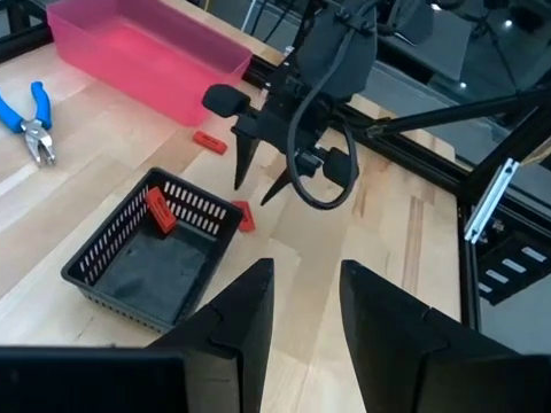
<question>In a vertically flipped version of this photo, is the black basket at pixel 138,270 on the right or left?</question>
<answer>left</answer>
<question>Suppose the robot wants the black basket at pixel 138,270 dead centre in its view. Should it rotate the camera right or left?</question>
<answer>left</answer>
